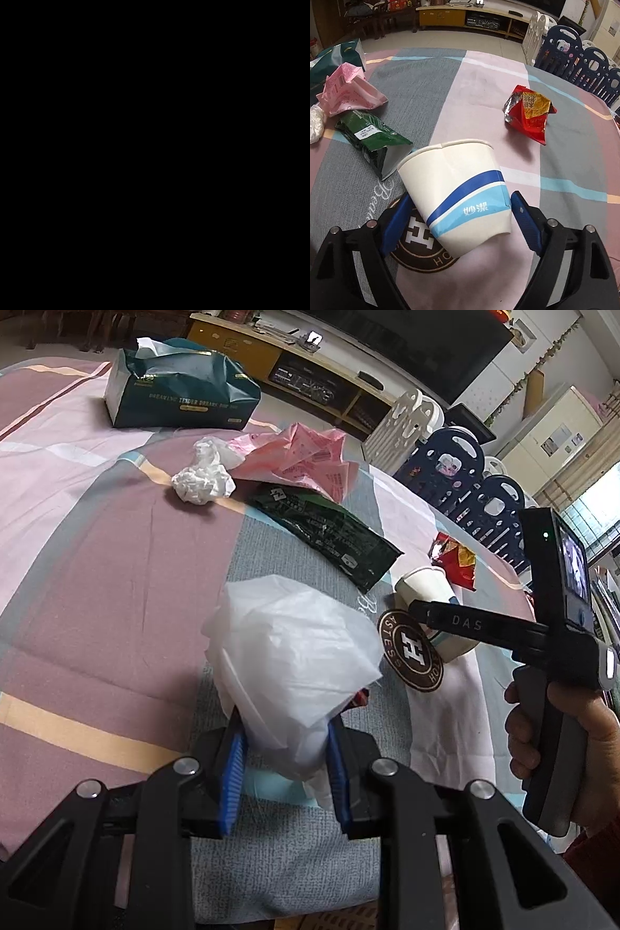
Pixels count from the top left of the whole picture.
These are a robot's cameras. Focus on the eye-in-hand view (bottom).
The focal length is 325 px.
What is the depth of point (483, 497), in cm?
138.2
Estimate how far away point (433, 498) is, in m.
1.47
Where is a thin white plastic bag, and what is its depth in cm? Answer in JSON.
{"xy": [293, 650], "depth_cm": 9.3}
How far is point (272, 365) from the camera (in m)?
1.59
